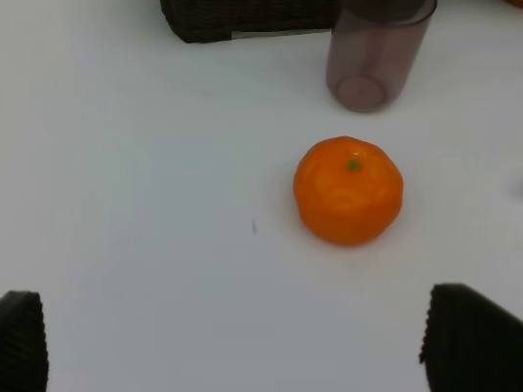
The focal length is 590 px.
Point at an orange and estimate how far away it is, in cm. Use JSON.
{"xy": [349, 190], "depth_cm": 39.2}
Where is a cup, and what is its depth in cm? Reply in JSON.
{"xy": [378, 38], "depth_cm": 42.9}
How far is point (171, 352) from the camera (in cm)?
38.2
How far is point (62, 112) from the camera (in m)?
0.503
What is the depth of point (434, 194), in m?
0.450
